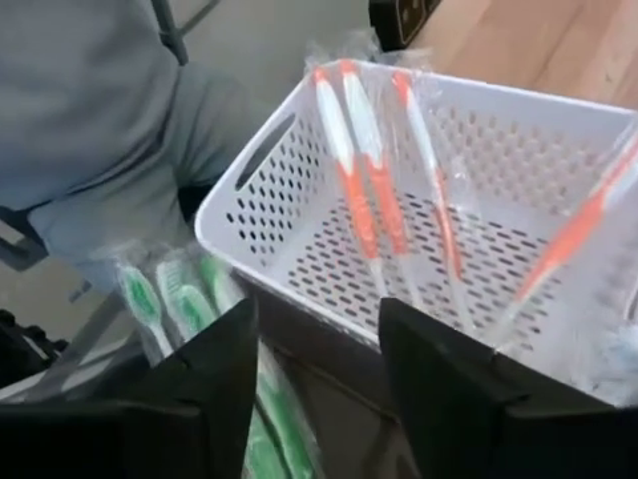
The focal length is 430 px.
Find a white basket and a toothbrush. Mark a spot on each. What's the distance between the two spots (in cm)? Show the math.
White basket: at (529, 137), depth ≈ 22.3 cm
Toothbrush: at (399, 79), depth ≈ 24.0 cm
Gap in the image plane ≈ 7.4 cm
Depth gap = 24.0 - 22.3 = 1.7 cm
Total distance = sqrt(gap in the image plane^2 + depth gap^2) = sqrt(7.4^2 + 1.7^2) = 7.6 cm
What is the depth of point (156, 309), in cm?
22.0
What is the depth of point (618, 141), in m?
0.197
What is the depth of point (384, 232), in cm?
24.5
